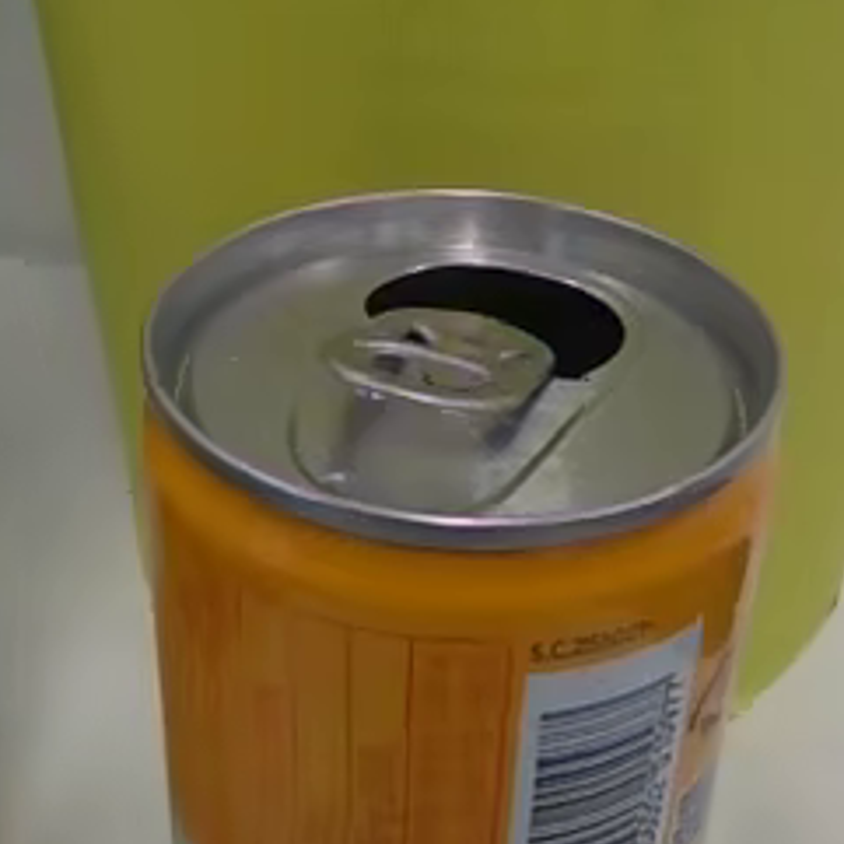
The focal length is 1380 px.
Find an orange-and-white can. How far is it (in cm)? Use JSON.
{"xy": [453, 590], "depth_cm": 9.3}
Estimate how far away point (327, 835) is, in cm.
10.6
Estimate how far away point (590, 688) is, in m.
0.099
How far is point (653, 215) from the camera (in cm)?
19.1
